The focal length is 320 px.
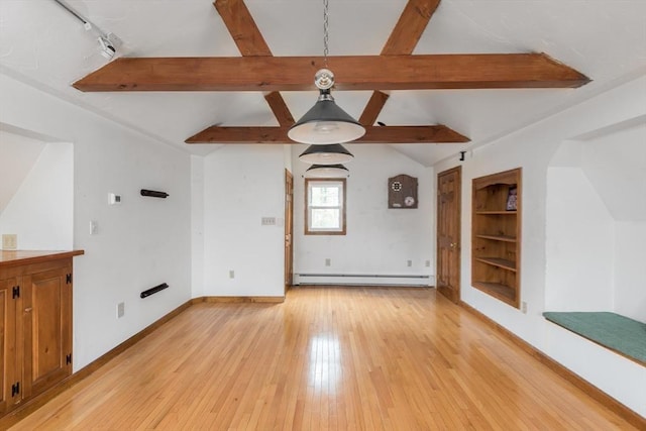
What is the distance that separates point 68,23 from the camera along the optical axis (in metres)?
1.98

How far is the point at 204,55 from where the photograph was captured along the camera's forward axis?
9.33 feet

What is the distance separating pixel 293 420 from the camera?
87.3 inches

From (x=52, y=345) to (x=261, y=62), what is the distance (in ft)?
8.89

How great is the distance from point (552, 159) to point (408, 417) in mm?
2588

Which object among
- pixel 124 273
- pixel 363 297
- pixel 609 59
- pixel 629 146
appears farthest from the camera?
pixel 363 297

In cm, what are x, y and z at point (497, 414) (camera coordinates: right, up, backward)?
(124, -141, -229)

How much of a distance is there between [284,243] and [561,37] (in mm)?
4154

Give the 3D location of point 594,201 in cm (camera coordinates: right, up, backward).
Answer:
(255, 13, -303)

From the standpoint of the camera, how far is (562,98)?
2666 millimetres

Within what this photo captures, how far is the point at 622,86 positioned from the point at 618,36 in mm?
573

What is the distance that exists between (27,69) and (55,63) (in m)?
0.16

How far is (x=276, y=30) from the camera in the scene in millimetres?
2879

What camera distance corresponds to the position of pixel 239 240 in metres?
5.21

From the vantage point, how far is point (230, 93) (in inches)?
149

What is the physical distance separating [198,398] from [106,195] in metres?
2.06

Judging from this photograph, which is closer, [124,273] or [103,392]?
[103,392]

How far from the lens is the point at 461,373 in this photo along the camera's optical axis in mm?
2852

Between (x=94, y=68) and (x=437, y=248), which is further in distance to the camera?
(x=437, y=248)

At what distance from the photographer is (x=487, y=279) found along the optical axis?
14.9 feet

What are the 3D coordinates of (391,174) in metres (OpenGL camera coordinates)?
(1.34, 0.82, -6.34)

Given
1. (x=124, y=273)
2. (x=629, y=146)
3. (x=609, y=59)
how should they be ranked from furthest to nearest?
(x=124, y=273) → (x=629, y=146) → (x=609, y=59)

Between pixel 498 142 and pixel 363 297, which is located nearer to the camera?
pixel 498 142
